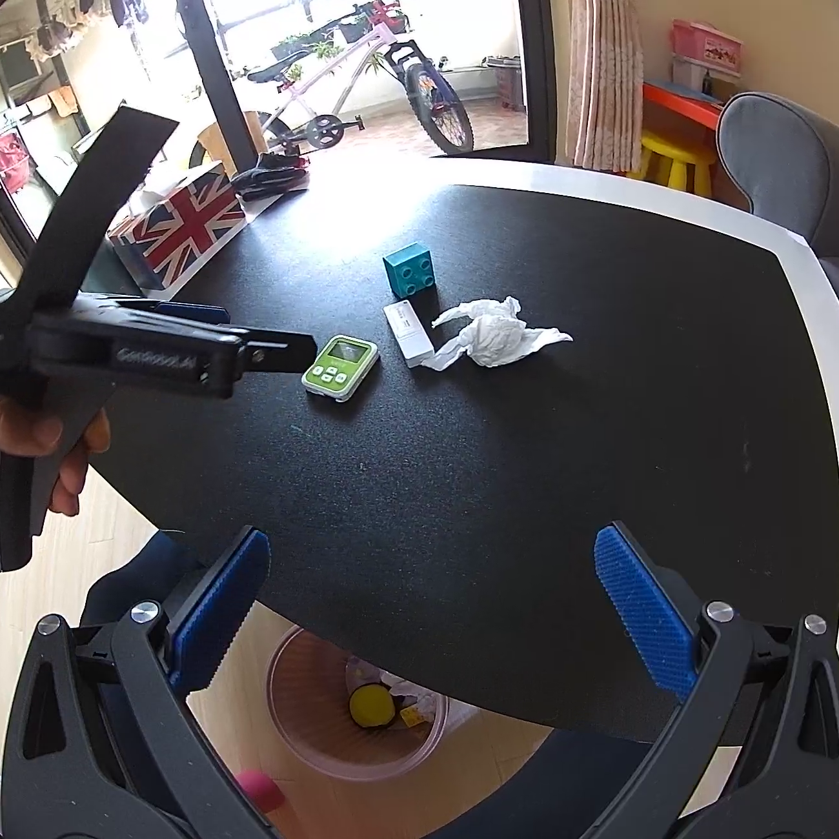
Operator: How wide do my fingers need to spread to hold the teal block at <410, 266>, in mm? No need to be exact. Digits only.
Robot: 35
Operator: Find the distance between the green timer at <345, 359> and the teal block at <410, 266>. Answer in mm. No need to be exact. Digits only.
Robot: 85
